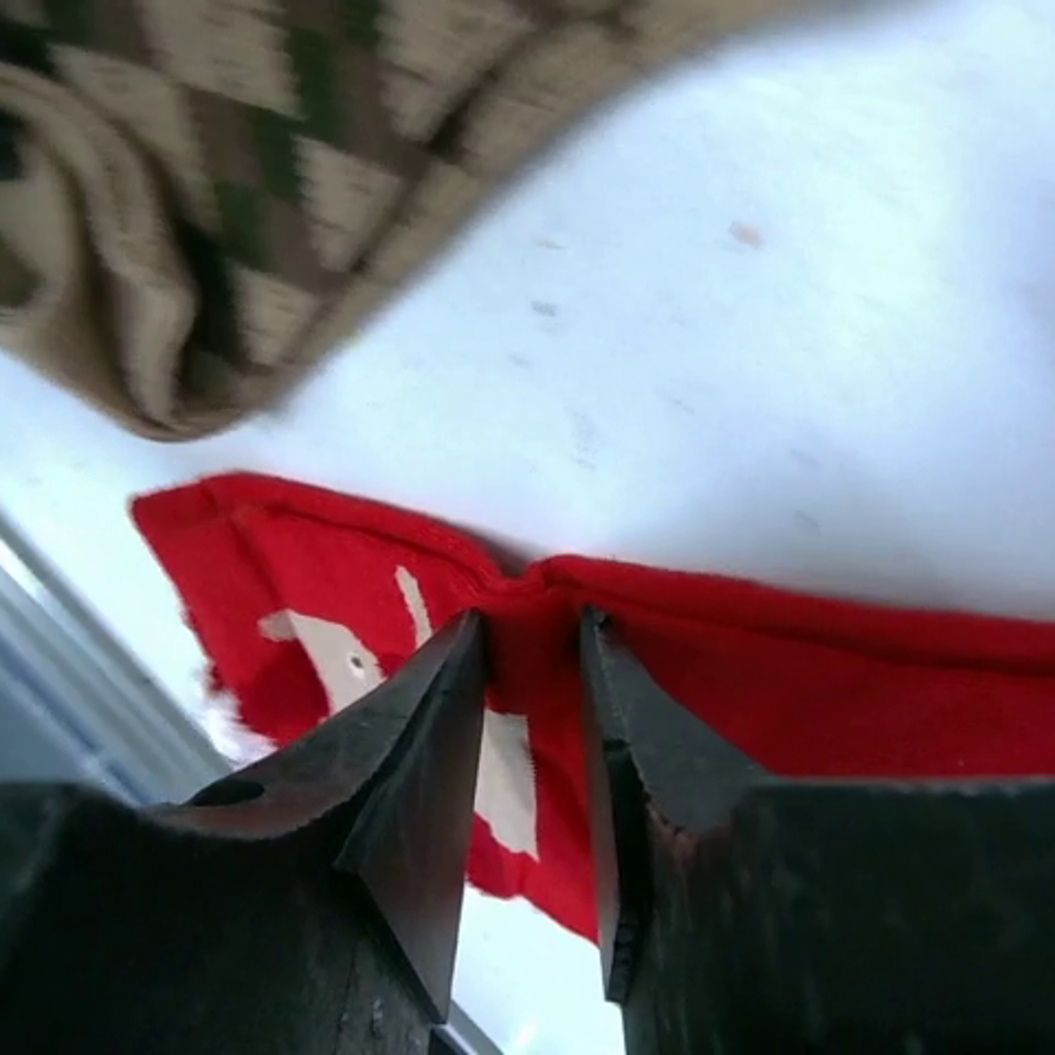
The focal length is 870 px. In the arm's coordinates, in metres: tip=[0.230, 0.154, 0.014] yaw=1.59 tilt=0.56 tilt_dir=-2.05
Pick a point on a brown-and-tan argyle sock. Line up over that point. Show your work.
Brown-and-tan argyle sock: pixel (245, 165)
Spot straight below the gripper: (532, 630)
Error right in the picture ≈ -0.045 m
Error up in the picture ≈ 0.072 m
Picture right, in the arm's axes = (cos(yaw), sin(yaw)) = (cos(1.59), sin(1.59)) = (-0.019, 1.000)
Picture up, in the arm's axes = (-sin(yaw), cos(yaw)) = (-1.000, -0.019)
Move = error right × picture right + error up × picture up = -0.045 × (-0.019, 1.000) + 0.072 × (-1.000, -0.019) = (-0.071, -0.046) m
Goal = tip + move = (0.230, 0.154) + (-0.071, -0.046) = (0.159, 0.108) m
Length of the move = √((-0.071)² + (-0.046)²) = 0.085 m
Already lined up (within 0.02 m)? 0.085 ≥ 0.02, so no
